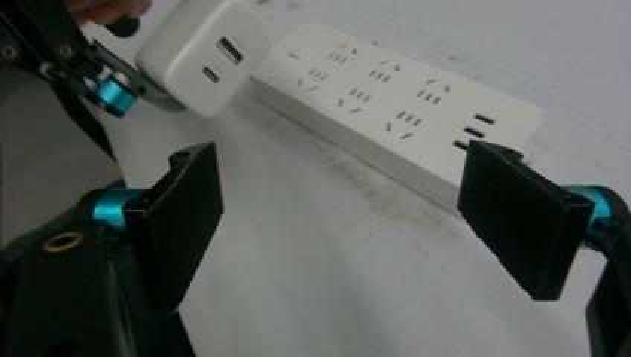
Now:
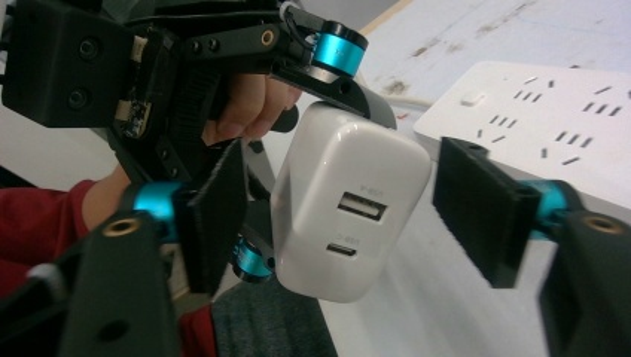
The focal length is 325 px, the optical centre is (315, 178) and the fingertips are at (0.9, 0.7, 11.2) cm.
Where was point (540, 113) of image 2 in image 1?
[343, 73]
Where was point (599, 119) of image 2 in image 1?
[377, 83]
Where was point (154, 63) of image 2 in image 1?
out of view
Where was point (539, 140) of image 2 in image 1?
[339, 93]
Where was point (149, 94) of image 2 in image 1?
out of view
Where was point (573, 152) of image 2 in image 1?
[358, 104]
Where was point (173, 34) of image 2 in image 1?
out of view
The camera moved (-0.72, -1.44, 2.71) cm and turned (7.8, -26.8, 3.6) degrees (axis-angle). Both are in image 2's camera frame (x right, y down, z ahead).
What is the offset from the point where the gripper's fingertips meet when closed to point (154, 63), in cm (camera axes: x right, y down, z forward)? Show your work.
In image 1: out of view, so can't triangulate
Depth by eye ≈ 13.1 cm
Right of the camera = (x - centre x) · depth / focal length = (154 - 315) · 13.1 / 325 = -6.5 cm
Down from the camera = (y - centre y) · depth / focal length = (63 - 178) · 13.1 / 325 = -4.6 cm
Offset = (right, down, depth) - fingertips = (-6.5, -4.6, 13.1) - (0.9, 0.7, 11.2) = (-7.4, -5.3, 1.9) cm
If I closed now, would that point be between the fingertips? no
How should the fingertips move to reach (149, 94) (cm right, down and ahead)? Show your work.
In image 1: out of view, so can't triangulate
Depth by eye ≈ 13.3 cm
Right of the camera = (x - centre x) · depth / focal length = (149 - 315) · 13.3 / 325 = -6.8 cm
Down from the camera = (y - centre y) · depth / focal length = (94 - 178) · 13.3 / 325 = -3.4 cm
Offset = (right, down, depth) - fingertips = (-6.8, -3.4, 13.3) - (0.9, 0.7, 11.2) = (-7.7, -4.1, 2.1) cm
If I closed now, would that point be between the fingertips? no
